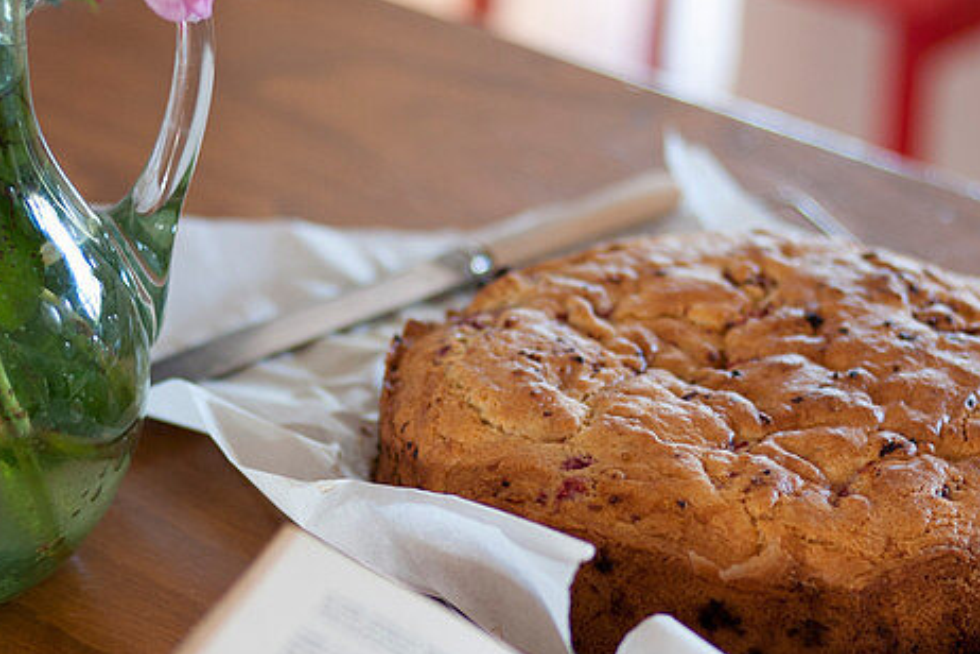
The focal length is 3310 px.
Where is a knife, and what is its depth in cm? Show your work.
Position in the image: (431, 277)
Opposite edges: (155, 379), (673, 187)
Size in the image = √((673 - 155)² + (379 - 187)²) = 552 px
Physical size ≈ 18.8 cm
Distance from the camera = focal length · physical size / size in the image = 3310 · 18.8 / 552 = 112.7 cm
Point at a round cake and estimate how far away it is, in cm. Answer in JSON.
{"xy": [777, 444], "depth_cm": 97.1}
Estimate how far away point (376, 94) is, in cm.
126.5
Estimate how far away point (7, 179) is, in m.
0.90
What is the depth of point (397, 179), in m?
1.20
